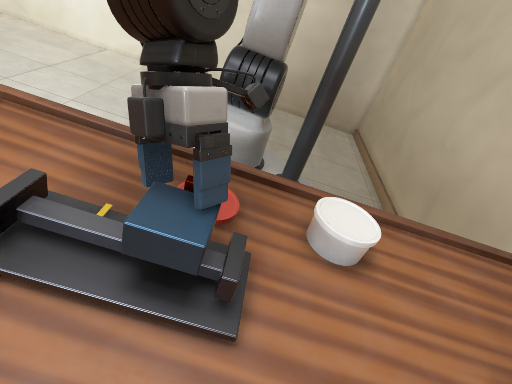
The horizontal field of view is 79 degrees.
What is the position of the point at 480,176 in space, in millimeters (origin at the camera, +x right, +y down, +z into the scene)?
(1191, -82, 1659)

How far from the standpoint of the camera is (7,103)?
1.763ft

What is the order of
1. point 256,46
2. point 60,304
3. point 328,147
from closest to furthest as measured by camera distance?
point 60,304 < point 256,46 < point 328,147

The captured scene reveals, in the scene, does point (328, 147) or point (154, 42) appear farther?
point (328, 147)

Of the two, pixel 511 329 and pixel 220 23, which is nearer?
pixel 220 23

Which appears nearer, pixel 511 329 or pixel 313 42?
pixel 511 329

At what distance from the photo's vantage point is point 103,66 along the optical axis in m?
3.154

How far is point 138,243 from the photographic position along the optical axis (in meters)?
0.283

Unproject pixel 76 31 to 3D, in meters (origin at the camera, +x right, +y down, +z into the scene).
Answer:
(-2.036, -1.821, 3.549)

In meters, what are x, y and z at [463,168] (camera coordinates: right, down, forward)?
(1.196, -0.135, 1.803)

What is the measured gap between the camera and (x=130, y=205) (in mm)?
428

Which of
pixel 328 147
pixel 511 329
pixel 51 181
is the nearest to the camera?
pixel 51 181

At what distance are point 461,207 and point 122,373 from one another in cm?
191.8

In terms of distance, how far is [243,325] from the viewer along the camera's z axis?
33.4 centimetres

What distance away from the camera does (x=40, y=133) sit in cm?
49.7

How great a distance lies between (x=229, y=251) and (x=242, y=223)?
144 millimetres

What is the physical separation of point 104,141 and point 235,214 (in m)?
0.267

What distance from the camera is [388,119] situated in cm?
302.7

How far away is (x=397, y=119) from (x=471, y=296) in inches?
104.34

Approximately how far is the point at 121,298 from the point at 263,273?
0.172 metres

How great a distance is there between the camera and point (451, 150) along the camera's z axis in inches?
77.12

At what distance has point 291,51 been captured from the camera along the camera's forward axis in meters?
3.425

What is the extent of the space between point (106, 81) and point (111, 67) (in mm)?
426
